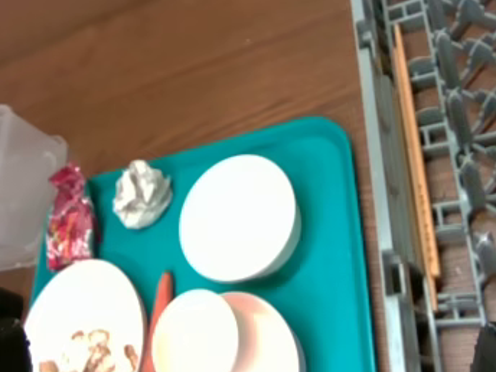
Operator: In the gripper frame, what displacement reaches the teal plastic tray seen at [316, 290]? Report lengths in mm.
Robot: Right by 57 millimetres, down by 193 millimetres, forward by 262 millimetres
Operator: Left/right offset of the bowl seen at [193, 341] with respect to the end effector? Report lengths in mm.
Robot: Left by 43 millimetres
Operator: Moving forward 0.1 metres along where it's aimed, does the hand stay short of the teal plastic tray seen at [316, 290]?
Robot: Yep
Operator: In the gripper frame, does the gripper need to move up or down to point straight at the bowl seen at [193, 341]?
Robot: Down
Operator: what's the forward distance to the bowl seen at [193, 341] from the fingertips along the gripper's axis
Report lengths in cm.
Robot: 19.6 centimetres
